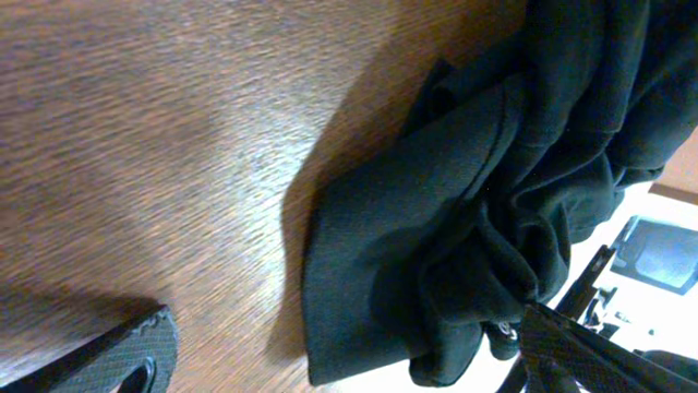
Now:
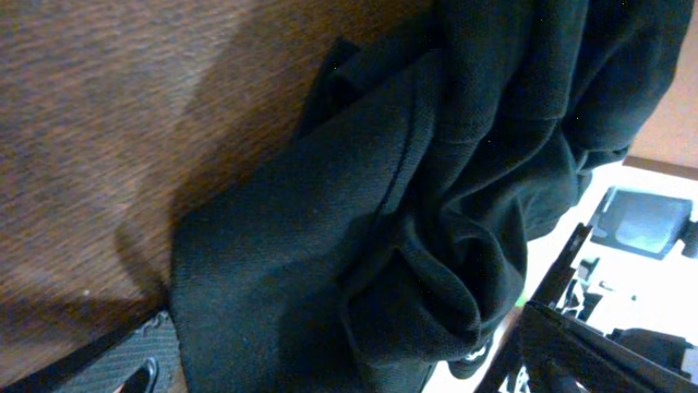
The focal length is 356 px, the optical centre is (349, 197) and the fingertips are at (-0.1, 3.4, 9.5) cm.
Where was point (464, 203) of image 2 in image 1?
[525, 198]
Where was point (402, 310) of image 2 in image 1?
[476, 276]
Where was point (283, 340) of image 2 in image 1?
[372, 299]
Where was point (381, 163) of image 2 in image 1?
[474, 156]
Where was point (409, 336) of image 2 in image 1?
[481, 297]
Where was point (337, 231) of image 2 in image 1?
[433, 208]
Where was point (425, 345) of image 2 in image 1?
[493, 306]
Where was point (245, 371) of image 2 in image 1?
[343, 322]
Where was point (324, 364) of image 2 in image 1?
[400, 321]
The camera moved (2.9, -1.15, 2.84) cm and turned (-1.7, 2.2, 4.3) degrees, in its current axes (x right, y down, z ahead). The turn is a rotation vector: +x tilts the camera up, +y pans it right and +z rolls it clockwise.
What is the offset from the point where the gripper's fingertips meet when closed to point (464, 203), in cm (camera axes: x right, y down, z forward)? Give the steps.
Same point in image 1: (525, 198)
Lens distortion: small
Without the rotation = (525, 198) rotated by (1.7, -2.2, -4.3) degrees = (508, 175)
Parallax in x = 508 − 464 = 44 px
Pixels from centre = 508 − 349 = 159 px
Depth = (focal length × move right − pixels from centre × move ahead) / parallax = (356 × 2.9 − 159 × 2.84) / 44 = (1032.4 − 451.56) / 44 = 580.84 / 44 = 13.2 cm
Right of the camera = (x − centre x) × depth / focal length = (464 − 349) × 13.2 / 356 = 4.3 cm
Down from the camera = (y − centre y) × depth / focal length = (203 − 197) × 13.2 / 356 = 0.2 cm
From the fingertips = (right, down, depth) − fingertips = (4.3, 0.2, 13.2) − (-0.1, 3.4, 9.5) = (4.4, -3.2, 3.7) cm
Between the fingers? no
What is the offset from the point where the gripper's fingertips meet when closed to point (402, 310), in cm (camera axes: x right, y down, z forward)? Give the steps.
Same point in image 1: (476, 276)
Lens distortion: small
Without the rotation = (476, 276) rotated by (1.7, -2.2, -4.3) degrees = (465, 255)
Parallax in x = 465 − 402 = 63 px
Pixels from centre = 465 − 349 = 116 px
Depth = (focal length × move right − pixels from centre × move ahead) / parallax = (356 × 2.9 − 116 × 2.84) / 63 = (1032.4 − 329.44) / 63 = 702.96 / 63 = 11.2 cm
Right of the camera = (x − centre x) × depth / focal length = (402 − 349) × 11.2 / 356 = 1.7 cm
Down from the camera = (y − centre y) × depth / focal length = (310 − 197) × 11.2 / 356 = 3.6 cm
From the fingertips = (right, down, depth) − fingertips = (1.7, 3.6, 11.2) − (-0.1, 3.4, 9.5) = (1.8, 0.2, 1.7) cm
Between the fingers? maybe
